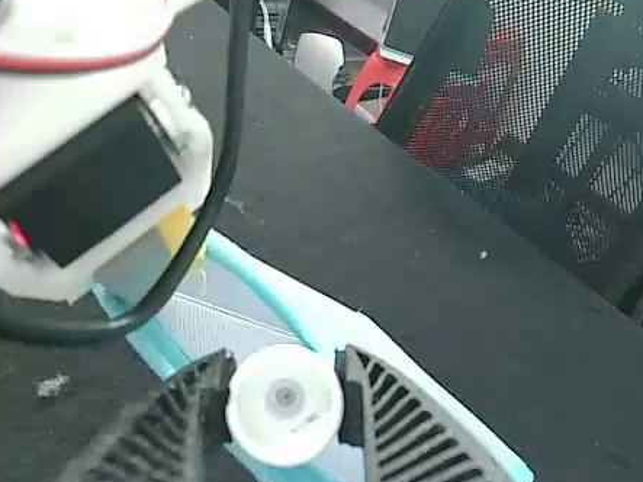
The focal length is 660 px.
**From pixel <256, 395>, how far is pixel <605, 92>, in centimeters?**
51.1 centimeters

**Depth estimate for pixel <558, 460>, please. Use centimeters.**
33.8 centimeters

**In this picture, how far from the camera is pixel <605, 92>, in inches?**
21.4 inches

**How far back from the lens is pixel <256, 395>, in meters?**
0.121 meters

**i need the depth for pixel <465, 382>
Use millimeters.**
360 millimeters

